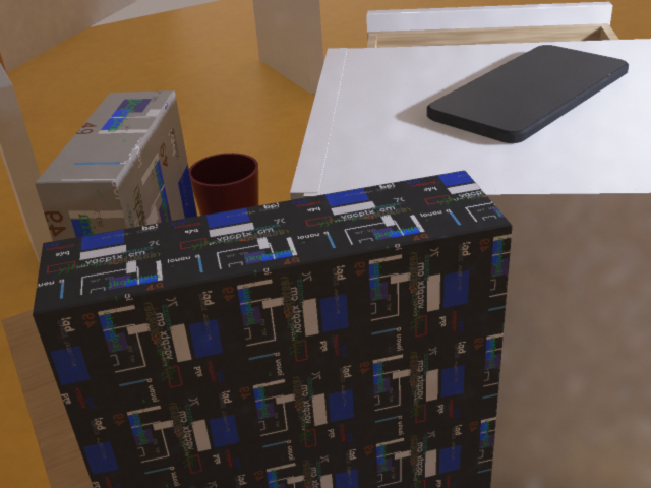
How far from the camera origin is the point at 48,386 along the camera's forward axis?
2.227ft

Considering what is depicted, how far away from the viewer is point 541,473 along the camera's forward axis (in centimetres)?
53.7

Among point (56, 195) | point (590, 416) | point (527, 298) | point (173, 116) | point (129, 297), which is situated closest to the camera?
point (129, 297)

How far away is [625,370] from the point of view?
478mm

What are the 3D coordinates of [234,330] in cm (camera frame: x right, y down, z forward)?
(-3.8, 3.6, 31.9)

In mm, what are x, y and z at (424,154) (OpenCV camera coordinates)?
(60, -55, 463)

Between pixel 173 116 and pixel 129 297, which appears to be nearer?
pixel 129 297

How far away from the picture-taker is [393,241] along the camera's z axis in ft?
1.04

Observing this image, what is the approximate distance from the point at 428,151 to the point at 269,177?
2.49 meters

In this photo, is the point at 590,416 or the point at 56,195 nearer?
the point at 590,416

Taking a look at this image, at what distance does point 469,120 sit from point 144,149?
0.27 metres

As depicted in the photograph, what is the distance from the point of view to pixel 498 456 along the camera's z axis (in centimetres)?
53.2

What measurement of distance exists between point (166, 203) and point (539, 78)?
0.33 meters

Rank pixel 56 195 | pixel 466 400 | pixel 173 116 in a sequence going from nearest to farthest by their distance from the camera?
1. pixel 466 400
2. pixel 56 195
3. pixel 173 116

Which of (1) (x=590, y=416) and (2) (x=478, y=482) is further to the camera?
(1) (x=590, y=416)

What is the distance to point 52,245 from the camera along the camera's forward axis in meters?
0.33

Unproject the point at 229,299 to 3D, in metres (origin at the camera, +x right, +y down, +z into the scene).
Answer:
(-0.039, 0.023, 0.310)

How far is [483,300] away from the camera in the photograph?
34.2 centimetres

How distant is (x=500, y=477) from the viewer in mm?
543

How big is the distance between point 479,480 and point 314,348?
0.466 feet

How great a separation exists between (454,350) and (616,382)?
0.607ft

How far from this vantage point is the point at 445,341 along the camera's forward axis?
1.147 ft

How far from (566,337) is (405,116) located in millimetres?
177
